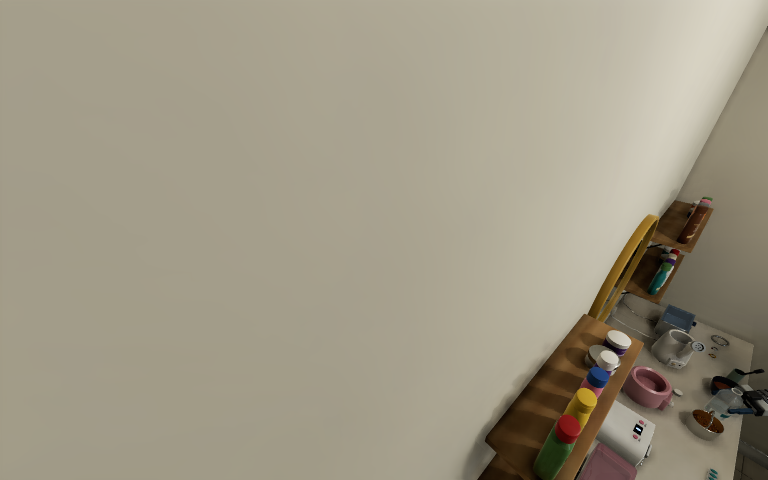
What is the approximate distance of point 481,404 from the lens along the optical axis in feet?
1.656

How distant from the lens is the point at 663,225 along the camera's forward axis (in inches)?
54.62

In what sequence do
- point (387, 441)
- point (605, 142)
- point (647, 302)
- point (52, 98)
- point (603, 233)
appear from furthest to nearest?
point (647, 302) → point (603, 233) → point (605, 142) → point (387, 441) → point (52, 98)

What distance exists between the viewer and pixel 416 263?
207 millimetres

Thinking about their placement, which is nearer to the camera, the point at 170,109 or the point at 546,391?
the point at 170,109

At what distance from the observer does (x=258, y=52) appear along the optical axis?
9.7 centimetres

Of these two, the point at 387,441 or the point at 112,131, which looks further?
the point at 387,441

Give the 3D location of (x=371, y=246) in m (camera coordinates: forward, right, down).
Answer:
(0.170, -0.007, 0.004)

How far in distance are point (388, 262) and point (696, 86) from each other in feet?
3.130

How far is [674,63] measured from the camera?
1.508 feet

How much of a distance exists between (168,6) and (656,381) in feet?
6.629

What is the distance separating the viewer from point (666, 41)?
0.388 meters

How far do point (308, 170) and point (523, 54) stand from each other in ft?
0.567

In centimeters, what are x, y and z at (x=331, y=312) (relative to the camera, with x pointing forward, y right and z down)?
(16.9, -3.1, 4.3)

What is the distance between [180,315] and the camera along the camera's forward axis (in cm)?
11.4

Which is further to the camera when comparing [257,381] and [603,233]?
[603,233]

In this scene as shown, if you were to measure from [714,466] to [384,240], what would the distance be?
187.2 cm

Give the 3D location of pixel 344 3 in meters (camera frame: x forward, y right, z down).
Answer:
(0.109, -0.015, -0.090)

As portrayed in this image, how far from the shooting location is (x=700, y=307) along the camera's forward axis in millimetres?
1731

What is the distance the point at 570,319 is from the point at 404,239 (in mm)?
831

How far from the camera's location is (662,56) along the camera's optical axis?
40.2 centimetres

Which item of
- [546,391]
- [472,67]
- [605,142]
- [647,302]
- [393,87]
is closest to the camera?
[393,87]

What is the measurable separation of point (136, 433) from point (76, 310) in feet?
0.216
